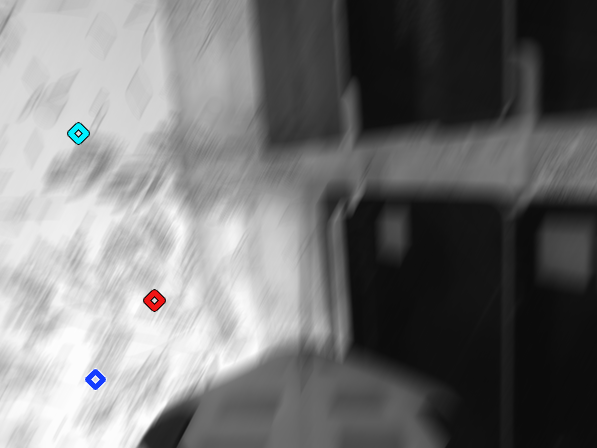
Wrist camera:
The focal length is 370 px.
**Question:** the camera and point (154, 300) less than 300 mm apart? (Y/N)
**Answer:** Y

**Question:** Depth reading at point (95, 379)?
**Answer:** approximately 161 mm

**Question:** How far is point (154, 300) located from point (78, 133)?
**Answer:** approximately 75 mm

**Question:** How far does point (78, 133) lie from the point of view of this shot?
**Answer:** approximately 145 mm

